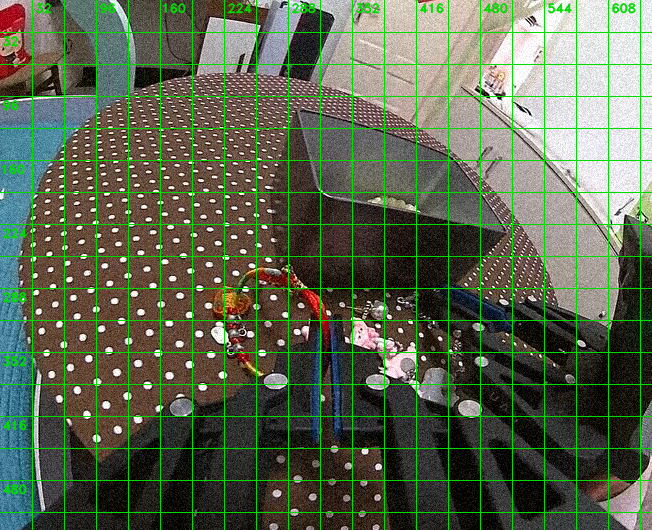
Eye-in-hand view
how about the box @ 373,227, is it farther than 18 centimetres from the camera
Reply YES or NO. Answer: NO
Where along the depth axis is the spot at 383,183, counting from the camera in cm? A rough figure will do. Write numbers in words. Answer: twenty-four centimetres
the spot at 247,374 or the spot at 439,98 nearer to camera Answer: the spot at 247,374
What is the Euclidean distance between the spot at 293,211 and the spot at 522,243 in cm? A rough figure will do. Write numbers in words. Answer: thirty-five centimetres
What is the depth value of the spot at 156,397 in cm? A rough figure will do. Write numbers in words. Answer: eleven centimetres
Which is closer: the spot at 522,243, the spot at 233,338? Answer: the spot at 233,338
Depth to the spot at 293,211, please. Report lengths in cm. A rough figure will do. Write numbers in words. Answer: fifteen centimetres
